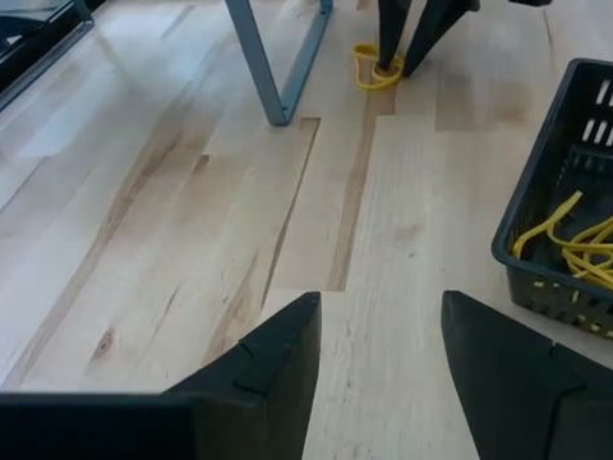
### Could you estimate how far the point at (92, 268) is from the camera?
27.5 centimeters

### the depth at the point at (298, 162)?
30.0 centimeters

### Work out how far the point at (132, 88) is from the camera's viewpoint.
41.8 centimeters

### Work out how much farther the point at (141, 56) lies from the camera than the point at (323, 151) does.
15.8 centimeters

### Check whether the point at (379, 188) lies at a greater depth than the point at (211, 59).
Nope

